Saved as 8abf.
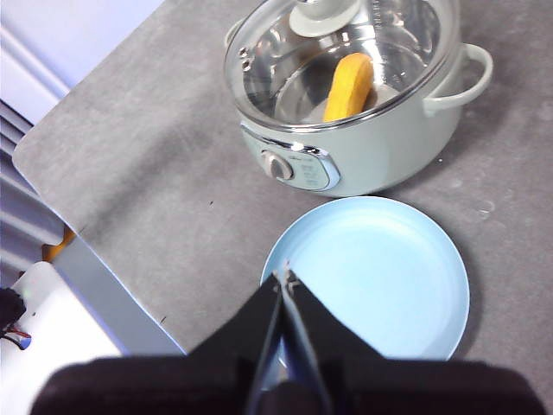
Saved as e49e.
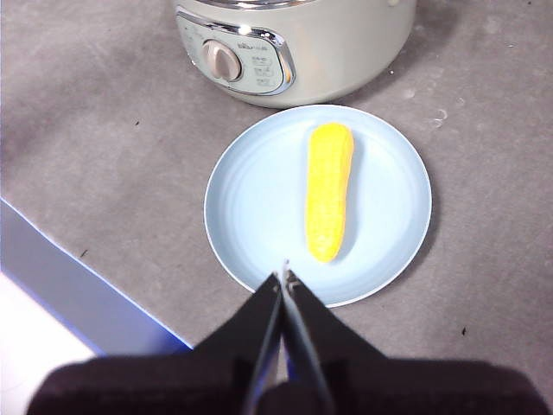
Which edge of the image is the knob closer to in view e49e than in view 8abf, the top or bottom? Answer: Top
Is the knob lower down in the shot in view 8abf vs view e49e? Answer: Yes
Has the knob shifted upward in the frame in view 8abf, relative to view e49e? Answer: No
